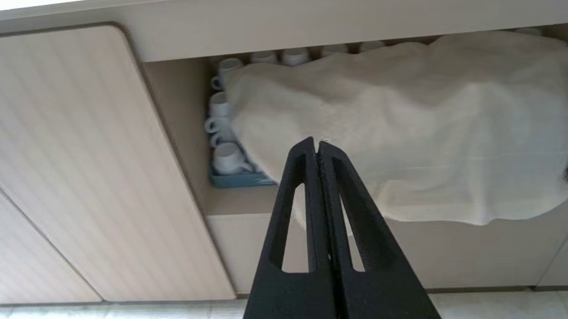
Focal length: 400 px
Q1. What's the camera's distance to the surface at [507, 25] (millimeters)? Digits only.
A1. 560

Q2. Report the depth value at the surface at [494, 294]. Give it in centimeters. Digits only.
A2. 108.3

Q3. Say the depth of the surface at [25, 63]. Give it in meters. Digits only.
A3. 0.620

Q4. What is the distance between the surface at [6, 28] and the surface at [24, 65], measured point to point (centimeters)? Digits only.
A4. 5.9

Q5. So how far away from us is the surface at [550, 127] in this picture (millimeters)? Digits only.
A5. 797

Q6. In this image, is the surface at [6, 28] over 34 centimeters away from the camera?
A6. Yes.

